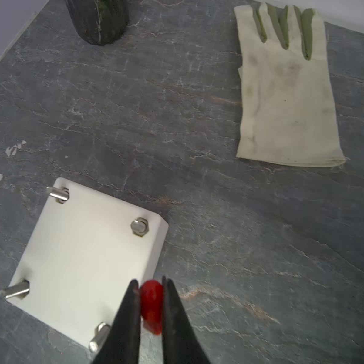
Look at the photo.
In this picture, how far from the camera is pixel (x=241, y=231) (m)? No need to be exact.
Depth: 0.28 m.
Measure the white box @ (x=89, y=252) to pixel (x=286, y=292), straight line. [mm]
roughly 231 mm
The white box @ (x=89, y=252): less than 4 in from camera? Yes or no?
No
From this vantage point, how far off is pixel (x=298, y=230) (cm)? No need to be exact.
Somewhere near 28 cm.
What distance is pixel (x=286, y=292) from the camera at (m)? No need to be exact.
The depth is 0.27 m.
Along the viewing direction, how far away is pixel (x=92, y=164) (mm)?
Close to 298 mm.
